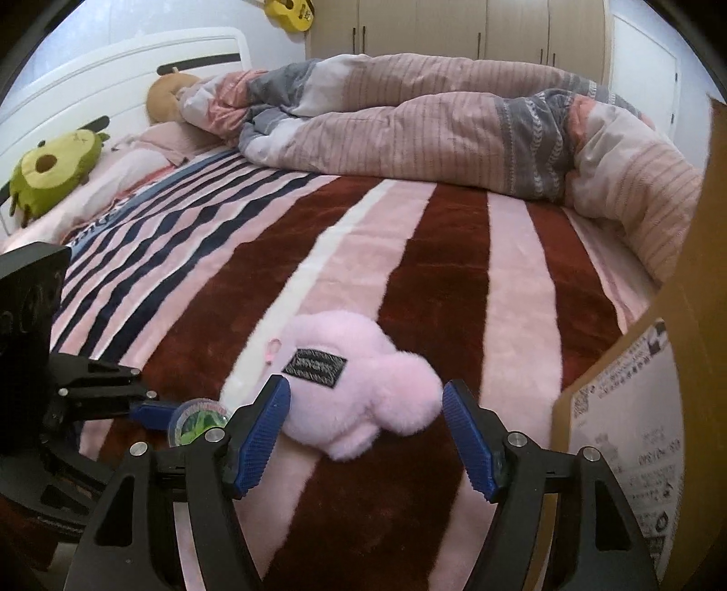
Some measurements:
Give me the difference in range between the point at (x=581, y=197) and the point at (x=220, y=263), the first being farther. (Unit: millimetres) No need to be exact.

The point at (x=581, y=197) is farther by 46 mm.

The point at (x=475, y=478): more than 100 mm from the lens or not? True or false?

false

Guess how far the point at (x=390, y=87) is from the lens. (Unit: millimetres) No need to be exact.

361 mm, roughly.

What's the straight distance from the point at (x=220, y=263) over to the point at (x=390, y=87)? (Unit: millimetres) No need to be exact.

~399 mm

For the point at (x=485, y=198) and the point at (x=329, y=157), which is farther from the camera?

It's the point at (x=329, y=157).

Estimate depth: the point at (x=155, y=192). (Unit: millimetres) No need to be exact.

Around 441 mm.

Can you measure the point at (x=329, y=157) to the point at (x=475, y=478)? (Unit: millimetres) No need to be exact.

They're about 461 mm apart.

